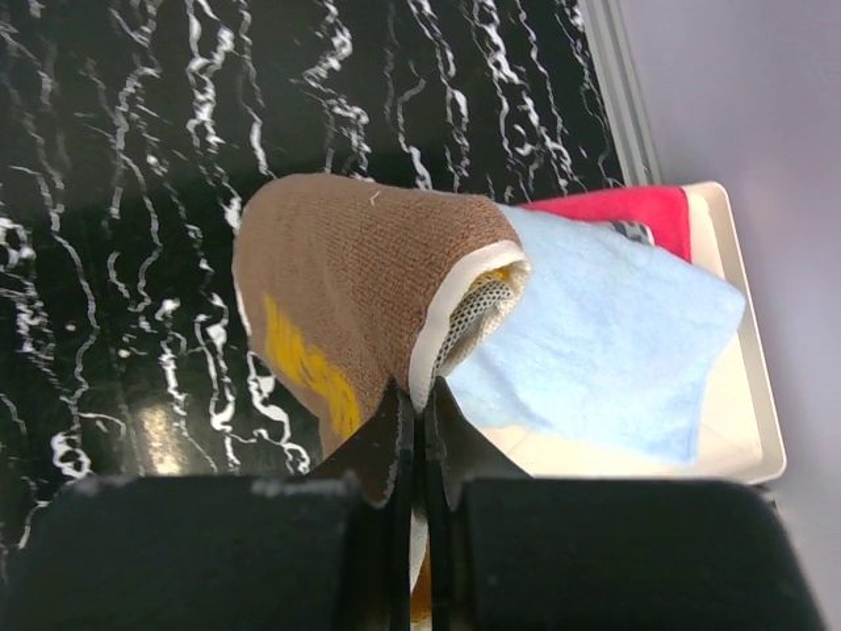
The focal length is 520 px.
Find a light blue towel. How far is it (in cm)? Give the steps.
Position in the image: (602, 355)
Endpoints: (567, 437), (627, 241)
Size in the image = sqrt((627 - 567)^2 + (437 - 241)^2) = 205 px
Physical size: about 17.6 cm
Depth = focal length * physical size / size in the image = 520 * 17.6 / 205 = 44.6 cm
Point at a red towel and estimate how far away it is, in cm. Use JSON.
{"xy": [661, 207], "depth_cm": 45.6}
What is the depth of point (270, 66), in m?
0.476
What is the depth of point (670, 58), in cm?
52.5
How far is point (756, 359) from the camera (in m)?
0.495
